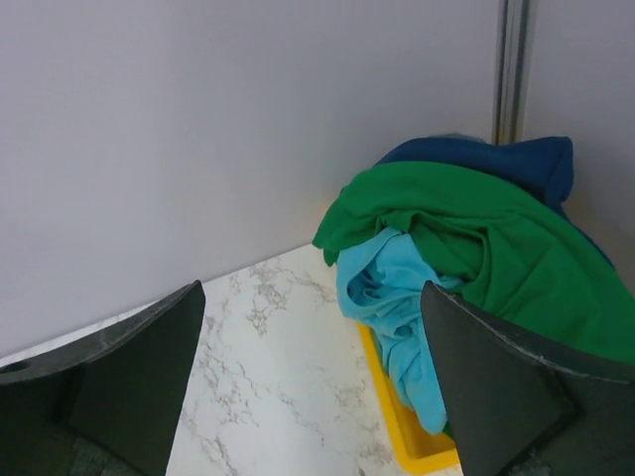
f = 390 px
For a robot that picked up the yellow bin at pixel (422, 453), which way would it carry it to reach the green cloth at pixel (530, 270), left or right in the frame? -> right
As seen in the frame, should the green cloth at pixel (530, 270) be carried up or down to reach the yellow bin at pixel (422, 453)? -> down
Would the gripper's fingertips be short of the green cloth at pixel (530, 270) after a 20 cm push forward? Write 1 for yes and 0 for no. -> 0
